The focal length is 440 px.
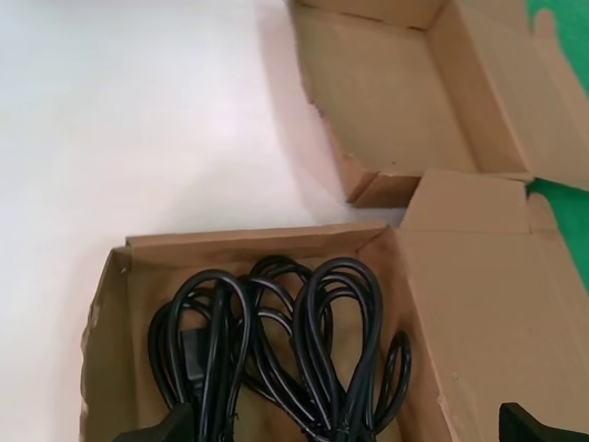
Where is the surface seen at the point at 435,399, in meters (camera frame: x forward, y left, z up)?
(0.278, -0.094, -0.118)

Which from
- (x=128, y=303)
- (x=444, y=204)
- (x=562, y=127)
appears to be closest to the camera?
(x=128, y=303)

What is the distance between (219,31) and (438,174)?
248 mm

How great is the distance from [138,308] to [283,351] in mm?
101

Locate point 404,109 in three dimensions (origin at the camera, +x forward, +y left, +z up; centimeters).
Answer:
(45.4, -11.5, 11.7)

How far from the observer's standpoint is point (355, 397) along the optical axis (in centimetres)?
24.6

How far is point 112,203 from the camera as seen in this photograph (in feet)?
1.03

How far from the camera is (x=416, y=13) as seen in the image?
0.50m

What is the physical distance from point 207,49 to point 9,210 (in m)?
0.22

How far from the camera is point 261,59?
0.42 metres

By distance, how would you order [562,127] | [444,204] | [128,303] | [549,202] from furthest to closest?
1. [562,127]
2. [549,202]
3. [444,204]
4. [128,303]

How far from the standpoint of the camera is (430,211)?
33.2 centimetres

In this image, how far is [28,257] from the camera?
0.28 metres

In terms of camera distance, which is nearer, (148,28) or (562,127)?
(148,28)

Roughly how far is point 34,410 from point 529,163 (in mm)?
439

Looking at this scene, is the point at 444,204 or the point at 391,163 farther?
the point at 391,163

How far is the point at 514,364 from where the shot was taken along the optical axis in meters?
0.32

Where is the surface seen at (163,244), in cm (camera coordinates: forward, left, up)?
(25.7, 7.6, -1.4)

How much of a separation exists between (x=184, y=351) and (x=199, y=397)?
0.03 meters

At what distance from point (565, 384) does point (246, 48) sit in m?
0.41

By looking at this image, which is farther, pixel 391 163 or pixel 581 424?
pixel 391 163

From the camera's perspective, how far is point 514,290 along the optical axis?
0.35 m

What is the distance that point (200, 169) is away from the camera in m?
0.35
